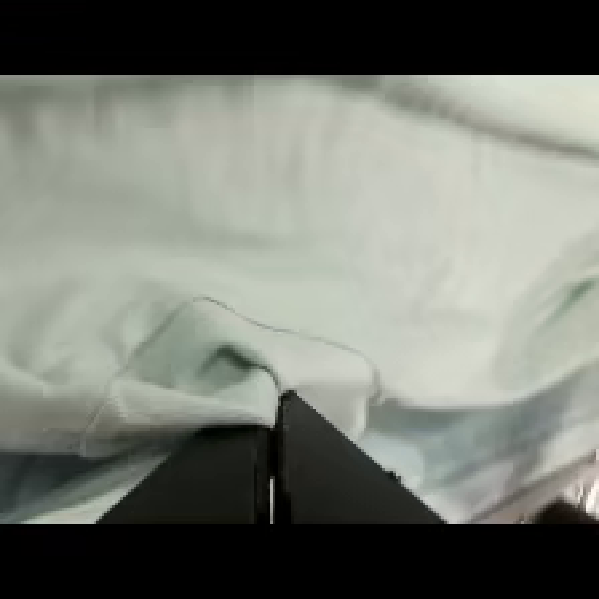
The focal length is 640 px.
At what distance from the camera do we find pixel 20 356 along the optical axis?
199mm
